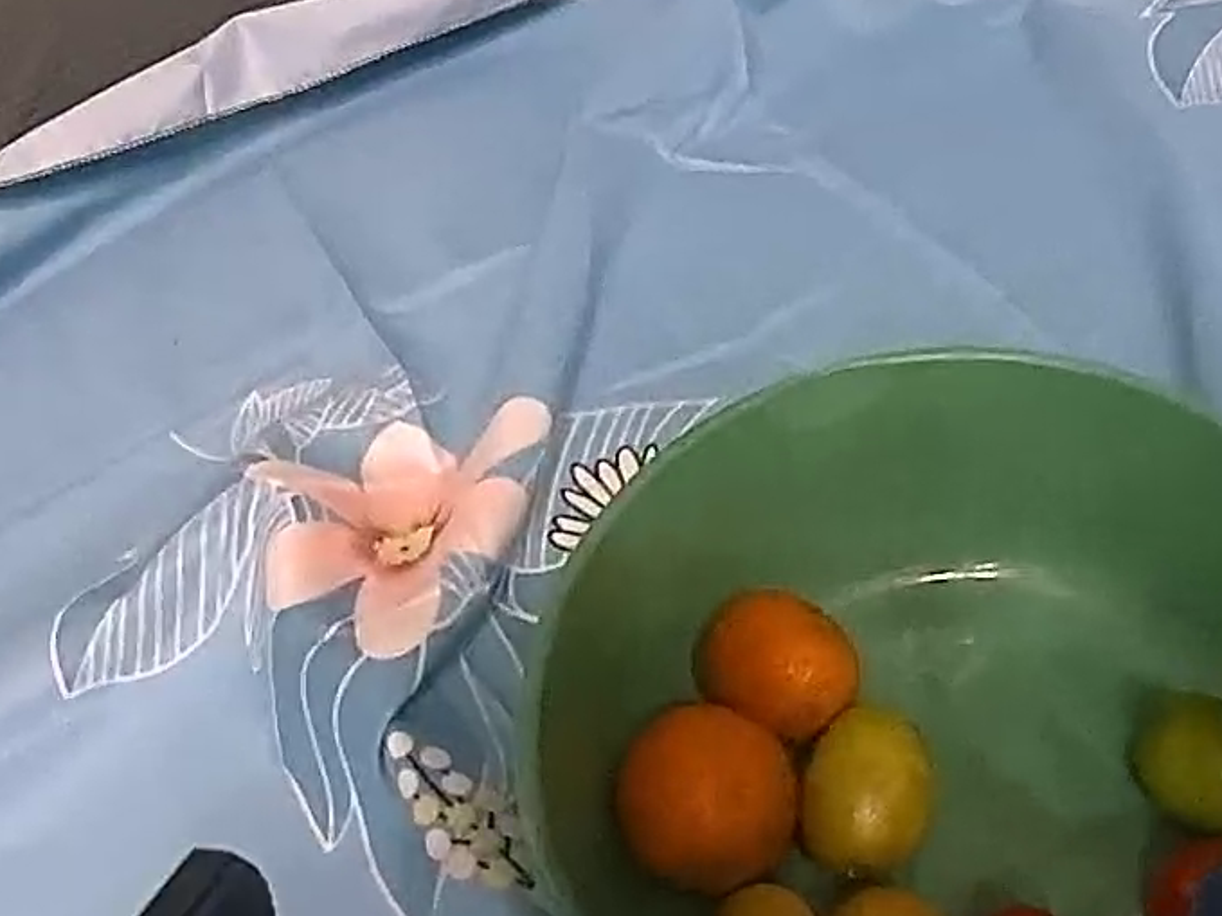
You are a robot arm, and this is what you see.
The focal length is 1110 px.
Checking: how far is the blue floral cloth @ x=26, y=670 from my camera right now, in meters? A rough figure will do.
It's 0.29 m away.
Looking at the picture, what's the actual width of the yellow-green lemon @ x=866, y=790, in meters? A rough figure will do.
I'd say 0.03 m.
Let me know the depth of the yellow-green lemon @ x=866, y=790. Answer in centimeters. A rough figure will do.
About 26 cm.
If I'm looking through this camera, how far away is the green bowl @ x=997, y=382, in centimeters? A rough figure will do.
Somewhere near 28 cm.
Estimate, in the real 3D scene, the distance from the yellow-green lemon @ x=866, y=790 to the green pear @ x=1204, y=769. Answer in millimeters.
86 mm or so.
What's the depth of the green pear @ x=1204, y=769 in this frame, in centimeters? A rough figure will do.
Its depth is about 25 cm.
